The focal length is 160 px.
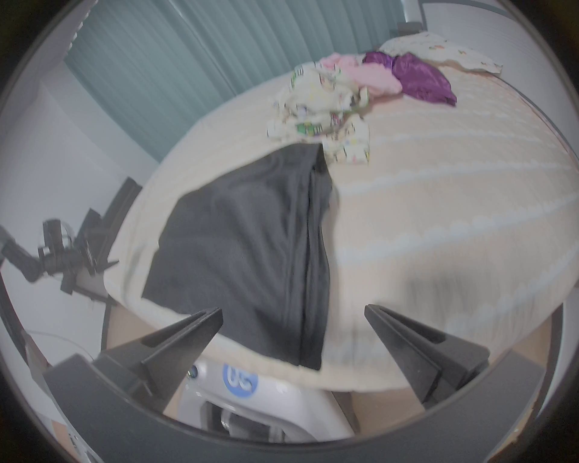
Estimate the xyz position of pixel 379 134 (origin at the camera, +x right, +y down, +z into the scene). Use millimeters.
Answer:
(135, -147, 192)

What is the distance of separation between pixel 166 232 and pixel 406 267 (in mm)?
377

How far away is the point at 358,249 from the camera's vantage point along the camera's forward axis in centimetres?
13.4

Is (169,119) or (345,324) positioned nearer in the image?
(345,324)

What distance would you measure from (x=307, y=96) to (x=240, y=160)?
182mm

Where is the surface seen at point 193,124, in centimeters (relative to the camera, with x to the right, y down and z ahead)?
(-115.5, -128.4, 146.6)

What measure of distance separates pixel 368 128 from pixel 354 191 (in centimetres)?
13.0

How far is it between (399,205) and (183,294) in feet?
0.883

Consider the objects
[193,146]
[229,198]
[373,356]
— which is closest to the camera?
[373,356]

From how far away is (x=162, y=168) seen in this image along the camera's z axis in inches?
27.14

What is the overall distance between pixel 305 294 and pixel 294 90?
267mm

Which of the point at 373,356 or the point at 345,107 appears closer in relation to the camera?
the point at 373,356

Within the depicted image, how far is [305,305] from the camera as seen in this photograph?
0.119m

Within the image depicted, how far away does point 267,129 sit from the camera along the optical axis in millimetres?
279

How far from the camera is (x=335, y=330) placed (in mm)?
110

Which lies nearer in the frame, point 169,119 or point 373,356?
point 373,356

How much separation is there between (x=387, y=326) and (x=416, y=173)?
168 millimetres

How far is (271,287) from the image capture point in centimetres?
13.3

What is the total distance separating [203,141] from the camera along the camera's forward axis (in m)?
0.531

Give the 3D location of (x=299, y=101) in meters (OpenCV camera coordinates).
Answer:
(0.015, -0.192, 0.189)

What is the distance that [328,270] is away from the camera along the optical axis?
5.06 inches

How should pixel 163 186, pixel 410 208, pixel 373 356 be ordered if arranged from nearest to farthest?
1. pixel 373 356
2. pixel 410 208
3. pixel 163 186

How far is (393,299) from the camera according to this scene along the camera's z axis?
0.340 ft
